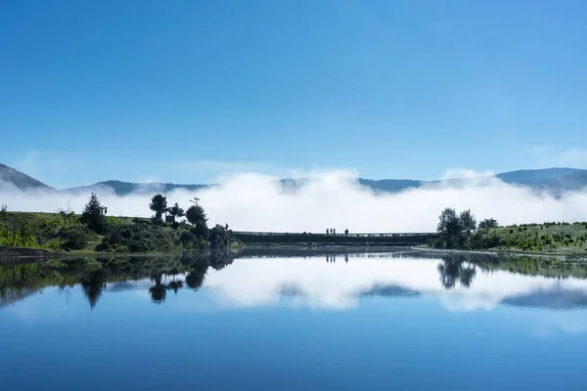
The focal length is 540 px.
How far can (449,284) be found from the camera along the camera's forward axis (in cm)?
4781

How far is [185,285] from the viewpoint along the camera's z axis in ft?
153

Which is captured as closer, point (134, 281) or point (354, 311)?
point (354, 311)

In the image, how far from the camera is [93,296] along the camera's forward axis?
3859 centimetres

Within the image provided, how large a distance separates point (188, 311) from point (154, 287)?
13.7 metres

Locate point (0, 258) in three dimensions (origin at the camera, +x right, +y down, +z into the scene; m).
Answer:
(-41.75, 8.99, 76.38)

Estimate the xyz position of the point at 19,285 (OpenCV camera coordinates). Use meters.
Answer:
(-22.62, 7.46, 44.19)

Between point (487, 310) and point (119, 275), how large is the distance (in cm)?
3761

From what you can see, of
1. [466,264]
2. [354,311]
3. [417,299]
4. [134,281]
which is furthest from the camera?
[466,264]

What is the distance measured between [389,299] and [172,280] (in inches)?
909

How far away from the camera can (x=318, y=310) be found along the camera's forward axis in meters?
32.4

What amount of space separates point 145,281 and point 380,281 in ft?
72.9

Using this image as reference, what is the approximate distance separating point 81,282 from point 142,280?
18.0 feet

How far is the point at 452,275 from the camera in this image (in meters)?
58.1

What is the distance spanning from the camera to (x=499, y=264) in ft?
249

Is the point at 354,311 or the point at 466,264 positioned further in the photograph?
the point at 466,264

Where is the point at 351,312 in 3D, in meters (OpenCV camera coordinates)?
(3.44, 6.90, 31.66)

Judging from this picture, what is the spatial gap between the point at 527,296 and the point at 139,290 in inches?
1156

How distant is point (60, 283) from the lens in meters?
46.3

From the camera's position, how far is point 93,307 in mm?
33469

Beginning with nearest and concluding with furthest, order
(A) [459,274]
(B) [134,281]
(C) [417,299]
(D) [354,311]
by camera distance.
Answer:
(D) [354,311]
(C) [417,299]
(B) [134,281]
(A) [459,274]

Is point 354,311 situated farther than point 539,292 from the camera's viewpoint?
No

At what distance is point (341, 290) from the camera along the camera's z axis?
43000 mm
